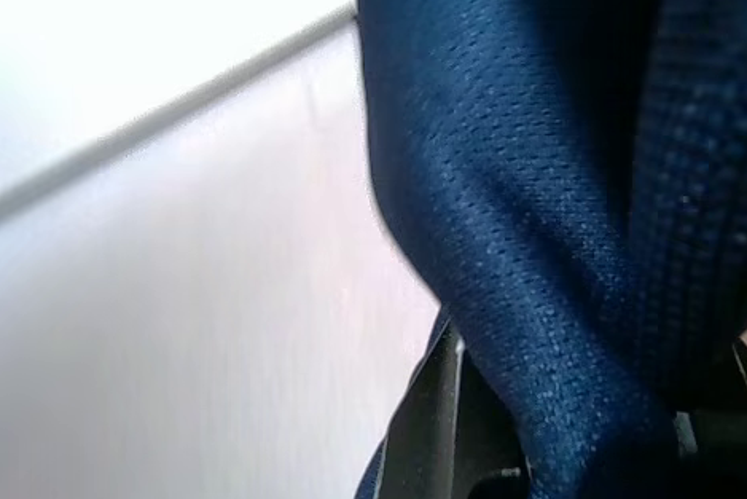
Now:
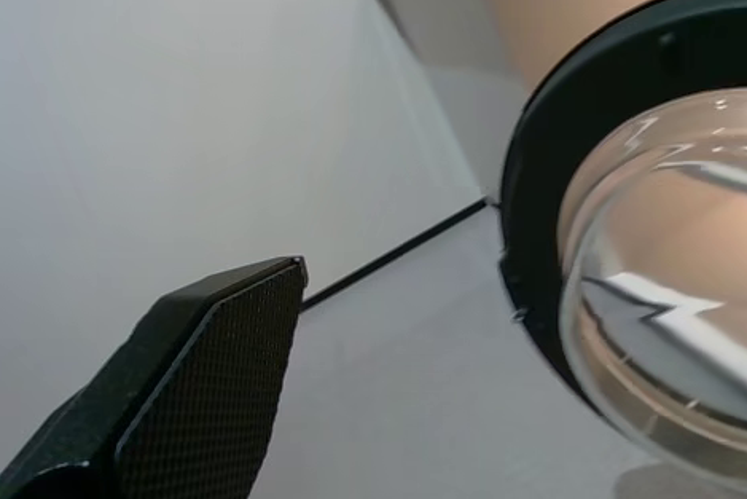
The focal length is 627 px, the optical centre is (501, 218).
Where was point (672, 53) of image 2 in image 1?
out of view
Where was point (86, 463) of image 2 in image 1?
on the gripper
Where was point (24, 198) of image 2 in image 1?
out of view
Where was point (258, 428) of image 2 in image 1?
on the gripper
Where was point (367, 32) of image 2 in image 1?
out of view
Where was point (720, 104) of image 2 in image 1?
out of view
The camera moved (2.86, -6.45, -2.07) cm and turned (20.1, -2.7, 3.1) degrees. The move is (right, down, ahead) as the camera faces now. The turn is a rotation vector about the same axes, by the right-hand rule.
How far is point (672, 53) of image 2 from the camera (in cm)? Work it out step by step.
Match in image 1: out of view, so can't triangulate
Depth by eye ≈ 36.0 cm
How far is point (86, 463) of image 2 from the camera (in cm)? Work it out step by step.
Match in image 1: it moves with the camera, so can't triangulate
Depth by eye ≈ 6.0 cm
